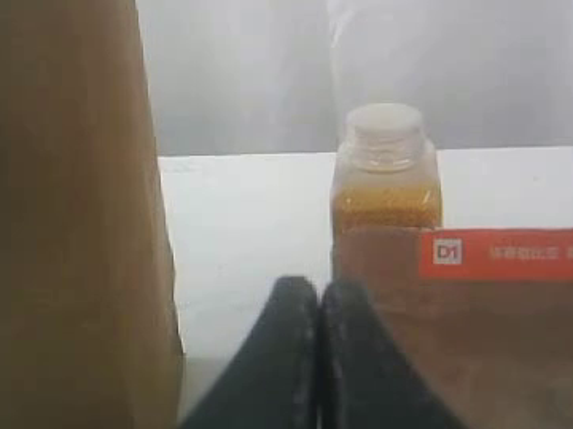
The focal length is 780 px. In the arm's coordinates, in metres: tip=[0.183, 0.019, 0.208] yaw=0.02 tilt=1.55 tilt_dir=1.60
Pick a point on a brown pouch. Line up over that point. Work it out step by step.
Brown pouch: at (556, 369)
Going straight down, the gripper lands: below the image
Error right in the image: about 0.066 m
Error up in the image: about 0.092 m
Image right, in the arm's axes = (cos(yaw), sin(yaw)) = (cos(0.02), sin(0.02)) = (1.000, 0.020)
Image up, in the arm's axes = (-sin(yaw), cos(yaw)) = (-0.020, 1.000)
Move = error right * image right + error up * image up = 0.066 * (1.000, 0.020) + 0.092 * (-0.020, 1.000) = (0.064, 0.093) m
Goal = tip + move = (0.183, 0.019) + (0.064, 0.093) = (0.247, 0.112) m
Distance to move = sqrt(0.064^2 + 0.093^2) = 0.113 m
Lined up to begin with (within 0.02 m)? 0.113 >= 0.02, so no
